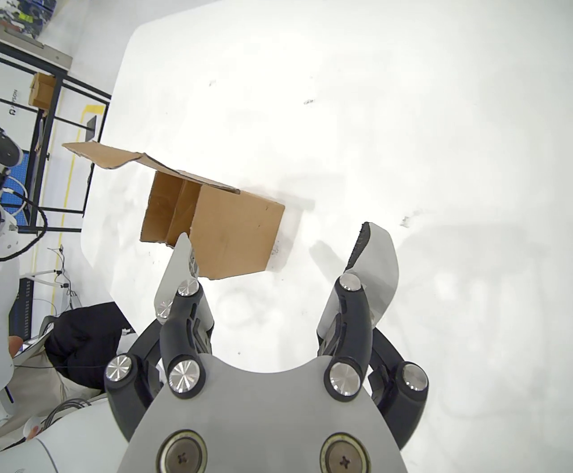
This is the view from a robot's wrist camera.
(1) Of the spot at pixel 54,281 and the spot at pixel 301,402, which has the smaller depth?
Solution: I'd say the spot at pixel 301,402.
(2) Which sits in front relative to the camera, the spot at pixel 167,240 or the spot at pixel 378,248?
Solution: The spot at pixel 378,248 is nearer.
(3) From this vantage point, how far off is the spot at pixel 348,119 (centimetres)?
Solution: I'd estimate 20.5 cm.
(4) is the spot at pixel 38,341 nearer to camera compared to the spot at pixel 472,419
(yes/no)
Solution: no
(5) What's the distance between the spot at pixel 472,419 and the spot at pixel 38,341 (centimetres)?
Solution: I'd say 137.1 cm.
